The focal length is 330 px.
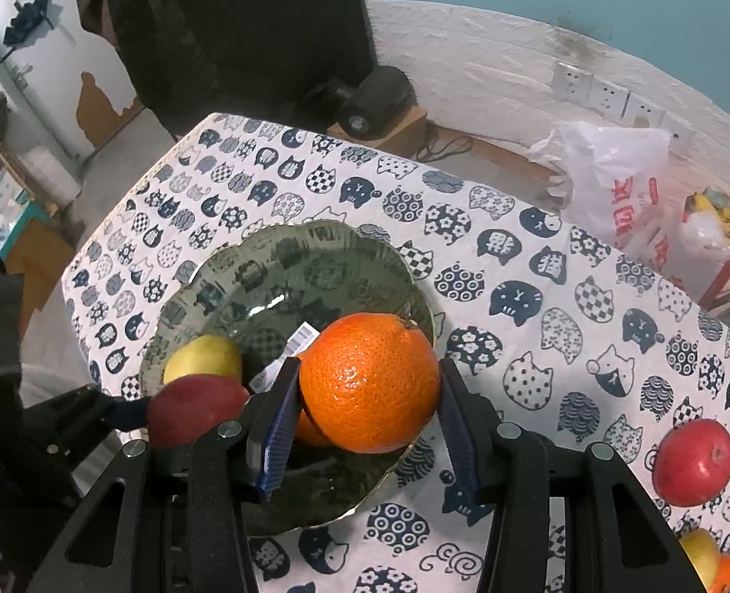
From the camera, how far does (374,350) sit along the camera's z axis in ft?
0.316

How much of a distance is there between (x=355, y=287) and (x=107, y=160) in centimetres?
218.1

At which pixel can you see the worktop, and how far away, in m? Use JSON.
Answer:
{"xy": [543, 287], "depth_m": 0.219}

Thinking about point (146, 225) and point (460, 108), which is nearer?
point (146, 225)

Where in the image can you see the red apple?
(696,461)

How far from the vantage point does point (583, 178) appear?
499 millimetres

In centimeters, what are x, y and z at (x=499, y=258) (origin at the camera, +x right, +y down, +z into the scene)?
(10.9, -3.0, 25.2)

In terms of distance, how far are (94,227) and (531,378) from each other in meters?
1.739

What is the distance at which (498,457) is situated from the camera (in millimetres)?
70

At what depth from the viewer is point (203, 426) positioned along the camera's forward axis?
0.453 ft

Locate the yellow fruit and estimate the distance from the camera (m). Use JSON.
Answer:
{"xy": [203, 359], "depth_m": 0.222}

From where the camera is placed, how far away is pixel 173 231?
15.02 inches

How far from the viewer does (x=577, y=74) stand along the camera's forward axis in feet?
1.504

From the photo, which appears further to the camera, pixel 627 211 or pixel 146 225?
pixel 627 211

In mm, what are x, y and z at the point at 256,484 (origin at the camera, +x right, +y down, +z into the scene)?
(-25, 43, 65)

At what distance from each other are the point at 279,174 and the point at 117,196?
4.673 feet

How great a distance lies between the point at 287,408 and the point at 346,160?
0.304 m

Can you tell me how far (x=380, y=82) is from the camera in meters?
0.721

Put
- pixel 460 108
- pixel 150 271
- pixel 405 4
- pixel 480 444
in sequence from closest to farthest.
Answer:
pixel 480 444 < pixel 150 271 < pixel 405 4 < pixel 460 108

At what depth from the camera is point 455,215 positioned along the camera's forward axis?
280 mm
